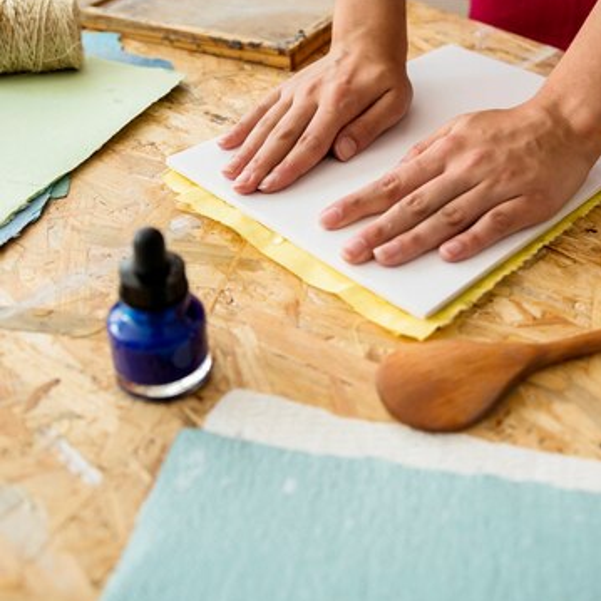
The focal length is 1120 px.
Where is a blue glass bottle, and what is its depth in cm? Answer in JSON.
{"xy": [158, 323], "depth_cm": 55.5}
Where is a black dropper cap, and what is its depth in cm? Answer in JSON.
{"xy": [153, 273], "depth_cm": 53.9}
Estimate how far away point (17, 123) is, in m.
0.789
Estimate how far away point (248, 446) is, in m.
0.556
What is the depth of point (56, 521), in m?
0.528
